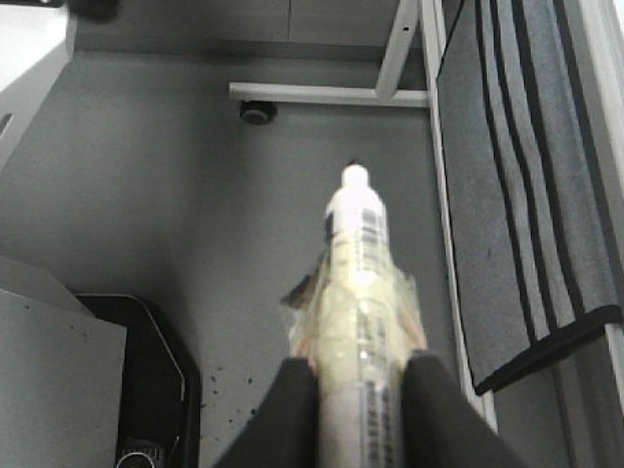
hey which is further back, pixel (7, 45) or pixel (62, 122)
pixel (62, 122)
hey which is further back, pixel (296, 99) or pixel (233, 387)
pixel (296, 99)
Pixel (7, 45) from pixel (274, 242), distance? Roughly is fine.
74 centimetres
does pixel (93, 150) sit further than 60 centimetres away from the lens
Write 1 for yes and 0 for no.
1
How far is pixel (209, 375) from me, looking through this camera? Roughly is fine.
108 centimetres
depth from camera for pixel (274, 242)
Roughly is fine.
118 centimetres
